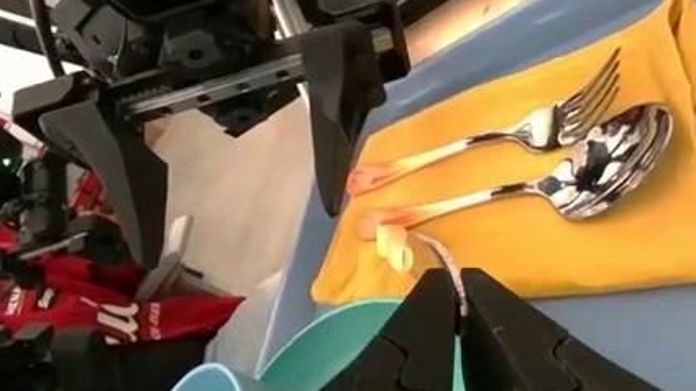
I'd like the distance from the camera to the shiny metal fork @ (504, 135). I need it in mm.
255 mm
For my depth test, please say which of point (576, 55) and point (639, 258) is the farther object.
point (576, 55)
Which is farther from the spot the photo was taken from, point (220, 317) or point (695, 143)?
point (220, 317)
